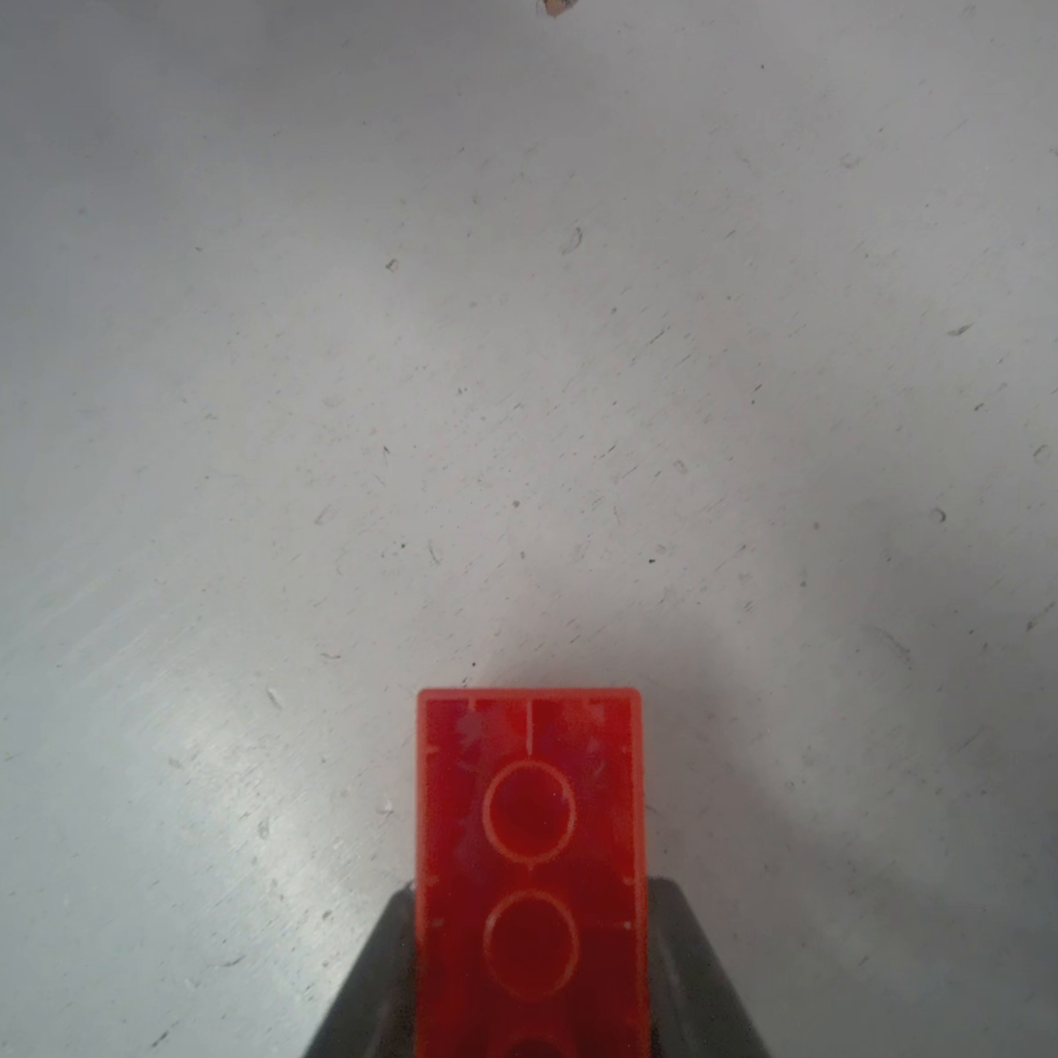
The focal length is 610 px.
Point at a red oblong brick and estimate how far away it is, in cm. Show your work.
Position in the image: (528, 846)
Edge pixels: (416, 888), (646, 888)
Span in the image = 646 - 416 = 230 px
True span: about 2.9 cm
Distance from the camera = focal length * true span / span in the image = 610 * 2.9 / 230 = 7.7 cm
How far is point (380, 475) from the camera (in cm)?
14.3
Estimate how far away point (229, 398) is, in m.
0.148
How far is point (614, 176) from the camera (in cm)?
15.8
